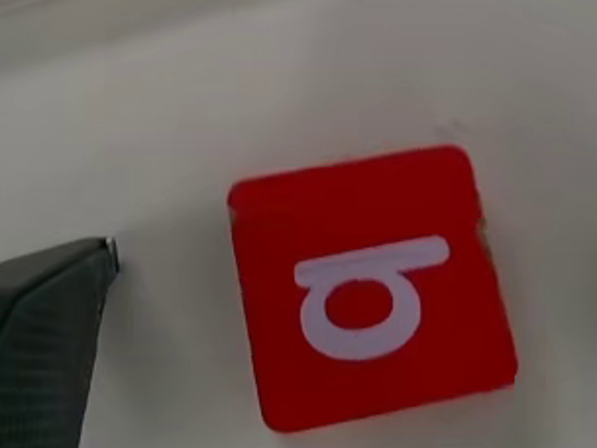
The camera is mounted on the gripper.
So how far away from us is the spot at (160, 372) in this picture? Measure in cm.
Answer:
~10.6 cm
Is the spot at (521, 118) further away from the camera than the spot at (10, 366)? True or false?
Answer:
True
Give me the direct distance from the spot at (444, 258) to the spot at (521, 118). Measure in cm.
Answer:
~2.8 cm
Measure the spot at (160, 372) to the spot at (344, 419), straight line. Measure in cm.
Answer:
~2.7 cm
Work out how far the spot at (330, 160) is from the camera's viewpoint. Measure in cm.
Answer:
~11.0 cm
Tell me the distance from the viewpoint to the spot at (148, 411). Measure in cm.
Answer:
~10.5 cm
